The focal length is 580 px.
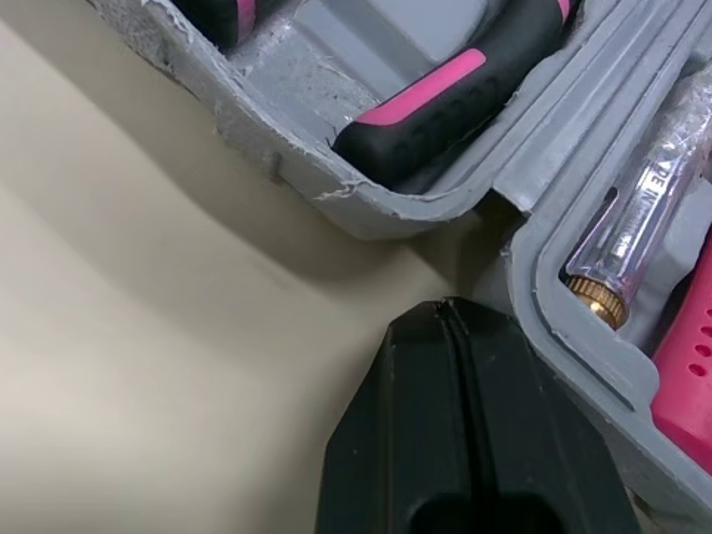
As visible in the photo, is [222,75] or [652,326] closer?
[222,75]

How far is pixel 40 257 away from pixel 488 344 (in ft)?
0.211

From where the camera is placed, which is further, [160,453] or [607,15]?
[607,15]

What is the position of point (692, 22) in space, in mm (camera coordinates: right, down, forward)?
(70, -51, 115)

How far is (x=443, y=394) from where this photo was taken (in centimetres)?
6.6

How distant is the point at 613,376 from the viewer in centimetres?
8.1

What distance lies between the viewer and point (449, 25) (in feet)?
0.350

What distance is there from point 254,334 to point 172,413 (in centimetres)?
1.6

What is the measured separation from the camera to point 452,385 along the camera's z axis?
2.66 inches

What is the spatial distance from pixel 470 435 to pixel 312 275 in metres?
0.042

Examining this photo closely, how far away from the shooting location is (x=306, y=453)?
8.8cm

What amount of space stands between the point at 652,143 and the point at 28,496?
4.46 inches

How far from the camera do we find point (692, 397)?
87 mm

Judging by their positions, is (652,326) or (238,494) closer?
(238,494)

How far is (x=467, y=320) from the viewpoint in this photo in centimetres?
8.0

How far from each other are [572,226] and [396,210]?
31mm

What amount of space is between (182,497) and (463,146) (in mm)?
67

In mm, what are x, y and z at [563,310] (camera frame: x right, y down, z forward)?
(30, 6, 83)

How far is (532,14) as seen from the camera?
0.101 meters

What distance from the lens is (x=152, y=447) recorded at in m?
0.083

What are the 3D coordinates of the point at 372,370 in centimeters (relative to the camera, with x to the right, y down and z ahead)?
(0.2, 1.4, 7.7)
